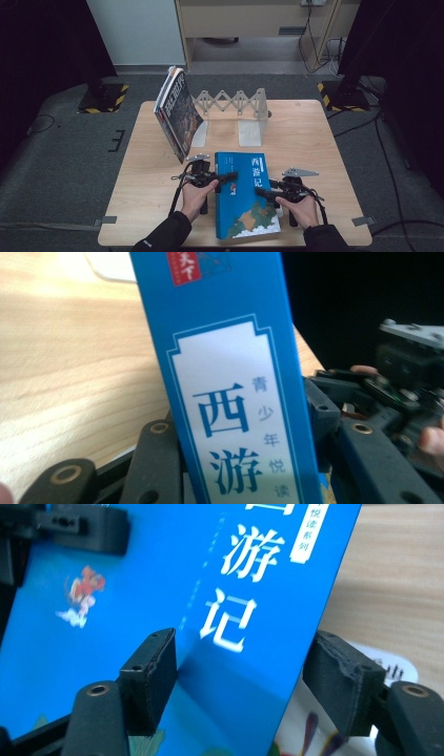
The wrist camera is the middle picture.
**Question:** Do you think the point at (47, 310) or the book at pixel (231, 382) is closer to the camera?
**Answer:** The book at pixel (231, 382)

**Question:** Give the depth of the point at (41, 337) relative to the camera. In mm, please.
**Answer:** About 147 millimetres

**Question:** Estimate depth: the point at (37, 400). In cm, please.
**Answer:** About 12.9 centimetres

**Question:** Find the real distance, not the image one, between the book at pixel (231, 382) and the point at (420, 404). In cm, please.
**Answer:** About 20.5 centimetres

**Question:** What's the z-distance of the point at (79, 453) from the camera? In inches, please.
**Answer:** About 5.1 inches

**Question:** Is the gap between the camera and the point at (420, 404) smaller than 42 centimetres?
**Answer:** Yes

